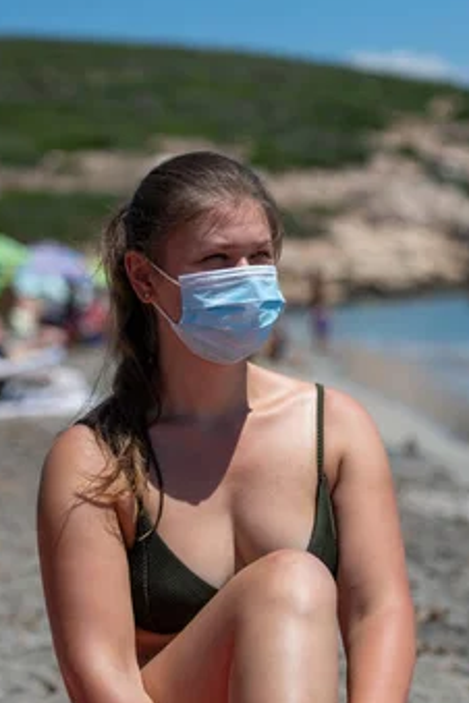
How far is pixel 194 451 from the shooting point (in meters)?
3.06

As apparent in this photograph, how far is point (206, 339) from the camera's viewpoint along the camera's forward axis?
304cm

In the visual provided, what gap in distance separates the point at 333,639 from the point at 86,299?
79.3ft

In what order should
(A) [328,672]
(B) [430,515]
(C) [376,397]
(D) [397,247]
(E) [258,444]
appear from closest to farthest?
1. (A) [328,672]
2. (E) [258,444]
3. (B) [430,515]
4. (C) [376,397]
5. (D) [397,247]

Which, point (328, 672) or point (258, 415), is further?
point (258, 415)

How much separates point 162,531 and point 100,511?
0.48 feet

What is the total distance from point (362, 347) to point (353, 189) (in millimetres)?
24779

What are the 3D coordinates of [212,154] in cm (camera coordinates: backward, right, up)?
(-306, -5, 42)

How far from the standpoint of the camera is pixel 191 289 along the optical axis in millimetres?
3013

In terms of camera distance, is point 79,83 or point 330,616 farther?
point 79,83

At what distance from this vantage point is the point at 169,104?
63372mm

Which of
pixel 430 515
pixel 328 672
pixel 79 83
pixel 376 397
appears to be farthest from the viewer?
pixel 79 83

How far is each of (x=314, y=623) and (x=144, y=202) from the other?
100 cm

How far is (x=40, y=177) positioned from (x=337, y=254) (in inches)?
424

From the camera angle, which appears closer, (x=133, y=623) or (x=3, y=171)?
(x=133, y=623)

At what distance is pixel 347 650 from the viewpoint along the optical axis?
291cm

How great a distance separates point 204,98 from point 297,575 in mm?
63249

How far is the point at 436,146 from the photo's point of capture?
60.6m

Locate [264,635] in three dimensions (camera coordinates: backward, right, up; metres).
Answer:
(-2.59, 0.05, -0.52)

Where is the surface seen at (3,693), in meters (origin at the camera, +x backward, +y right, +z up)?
(-4.71, -0.77, -1.14)

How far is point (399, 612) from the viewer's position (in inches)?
114

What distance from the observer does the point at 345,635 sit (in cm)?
296

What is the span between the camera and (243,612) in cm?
263
